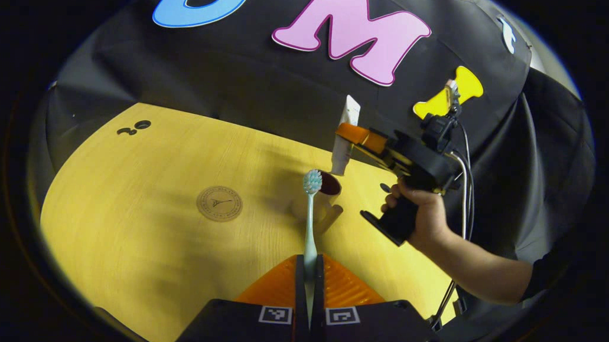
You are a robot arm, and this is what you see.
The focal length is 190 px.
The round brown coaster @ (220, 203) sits 13.3 inches from the camera.
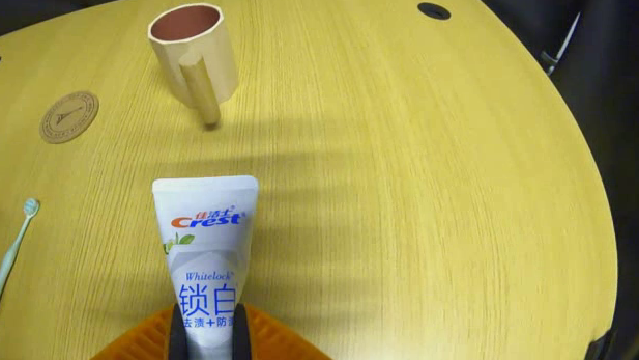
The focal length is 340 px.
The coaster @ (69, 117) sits 13.0 inches from the camera.
